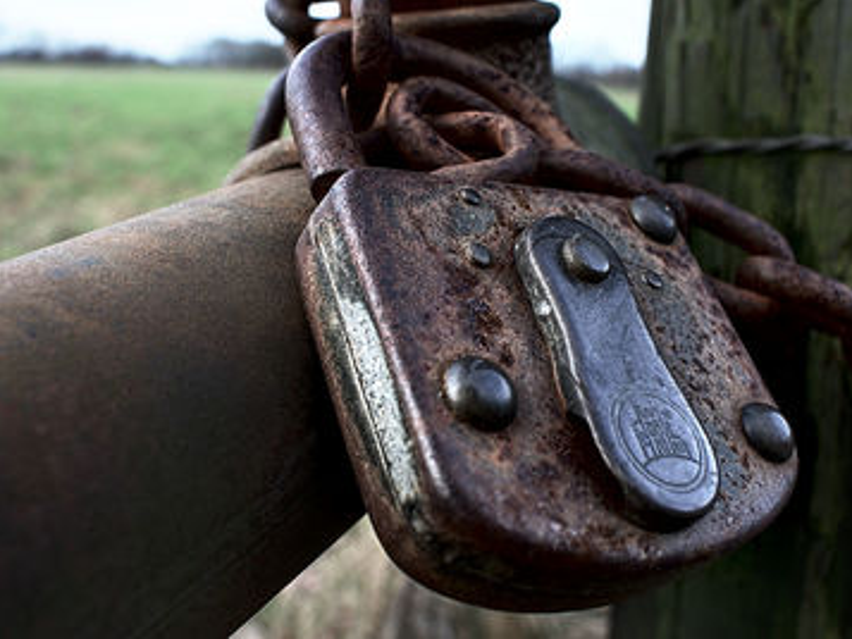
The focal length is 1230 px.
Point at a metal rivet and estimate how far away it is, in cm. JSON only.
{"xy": [480, 394], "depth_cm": 16.3}
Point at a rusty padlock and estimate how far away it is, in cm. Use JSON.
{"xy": [528, 373], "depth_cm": 17.4}
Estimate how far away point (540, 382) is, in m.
0.174
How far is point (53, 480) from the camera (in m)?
0.136
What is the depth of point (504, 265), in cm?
18.4
